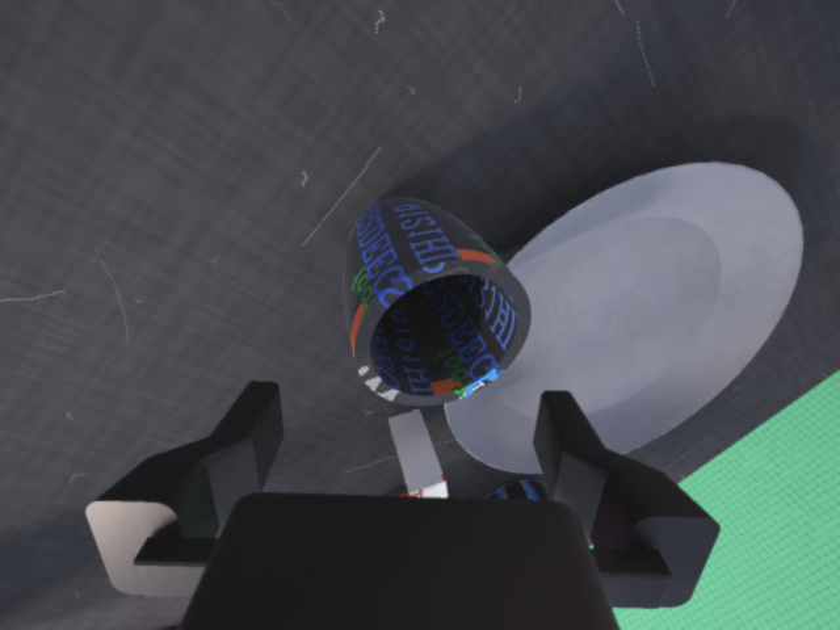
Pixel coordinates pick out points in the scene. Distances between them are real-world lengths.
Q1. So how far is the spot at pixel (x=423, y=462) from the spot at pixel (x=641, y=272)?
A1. Approximately 15.4 cm.

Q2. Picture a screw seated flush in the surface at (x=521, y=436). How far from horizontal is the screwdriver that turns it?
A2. Approximately 66°.

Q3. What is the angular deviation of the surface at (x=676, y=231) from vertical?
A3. Approximately 90°.

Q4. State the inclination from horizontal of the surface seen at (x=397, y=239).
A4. Approximately 87°.

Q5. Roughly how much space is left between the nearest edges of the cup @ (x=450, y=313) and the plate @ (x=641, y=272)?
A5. Approximately 1.2 cm.

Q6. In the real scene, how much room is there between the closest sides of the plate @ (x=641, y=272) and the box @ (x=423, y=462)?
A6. Approximately 1.2 cm.

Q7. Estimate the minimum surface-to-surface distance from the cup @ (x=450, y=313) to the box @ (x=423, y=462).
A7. Approximately 8.3 cm.

